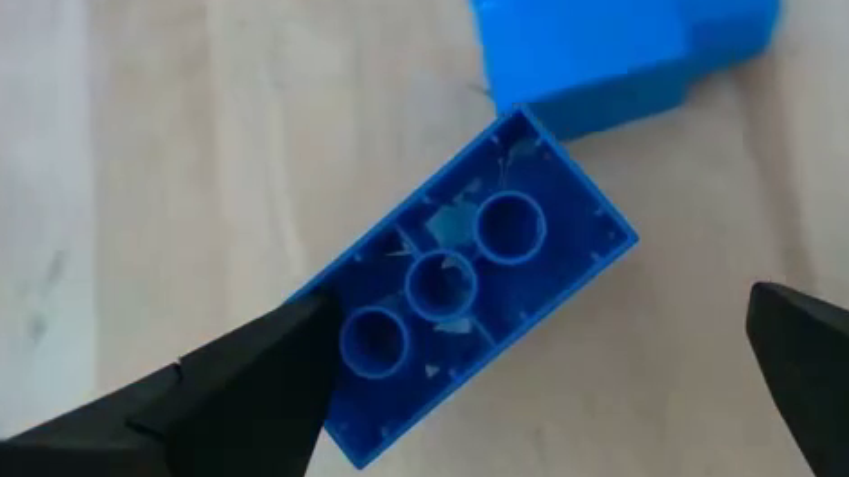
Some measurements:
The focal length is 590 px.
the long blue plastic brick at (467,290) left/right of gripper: left
